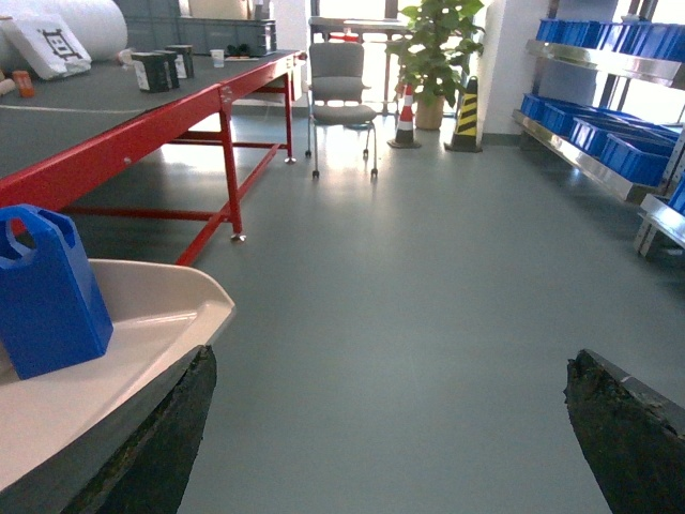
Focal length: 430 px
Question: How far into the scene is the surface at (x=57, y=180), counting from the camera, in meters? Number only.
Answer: 0.941

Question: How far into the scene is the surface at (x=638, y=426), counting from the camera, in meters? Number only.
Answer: 0.076

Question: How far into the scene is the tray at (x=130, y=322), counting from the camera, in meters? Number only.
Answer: 0.292

